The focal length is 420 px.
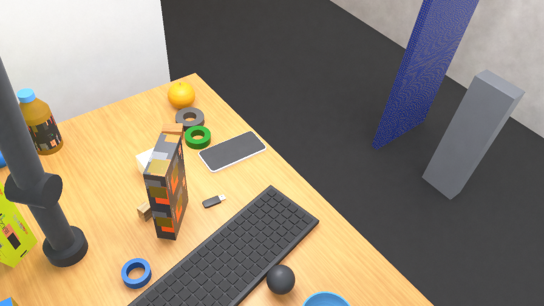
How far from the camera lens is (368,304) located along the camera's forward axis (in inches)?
28.94

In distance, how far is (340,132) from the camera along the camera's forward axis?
2284 millimetres

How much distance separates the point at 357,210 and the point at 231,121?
1.083 m

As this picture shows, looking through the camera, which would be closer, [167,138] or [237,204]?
[167,138]

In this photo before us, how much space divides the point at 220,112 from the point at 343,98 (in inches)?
61.41

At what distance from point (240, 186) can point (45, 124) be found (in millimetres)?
419

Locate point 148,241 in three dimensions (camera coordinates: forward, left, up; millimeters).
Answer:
(786, 232, -167)

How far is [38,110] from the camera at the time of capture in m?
0.841

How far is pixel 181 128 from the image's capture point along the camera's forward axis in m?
0.963

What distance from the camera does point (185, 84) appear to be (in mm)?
1020

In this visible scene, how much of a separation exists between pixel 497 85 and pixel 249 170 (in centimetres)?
117.5

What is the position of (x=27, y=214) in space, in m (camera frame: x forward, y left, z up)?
(0.808, 0.471, -0.118)

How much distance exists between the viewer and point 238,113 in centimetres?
232.7

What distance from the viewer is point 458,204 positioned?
200.0cm

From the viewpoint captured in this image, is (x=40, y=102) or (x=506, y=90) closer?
(x=40, y=102)

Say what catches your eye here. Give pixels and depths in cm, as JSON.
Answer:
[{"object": "keyboard", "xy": [234, 255], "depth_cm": 76.2}, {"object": "box", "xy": [167, 186], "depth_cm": 67.6}, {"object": "bottle", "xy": [39, 122], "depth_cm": 85.0}]

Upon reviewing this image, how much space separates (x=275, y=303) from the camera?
72.3 cm

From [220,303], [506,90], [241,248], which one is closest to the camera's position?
[220,303]
